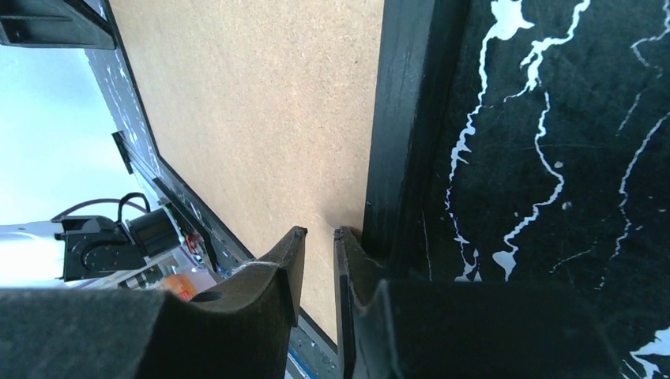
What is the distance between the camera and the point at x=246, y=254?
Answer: 29.3 centimeters.
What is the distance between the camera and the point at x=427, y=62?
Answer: 9.1 centimeters.
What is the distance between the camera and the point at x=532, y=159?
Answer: 8.8 centimeters.
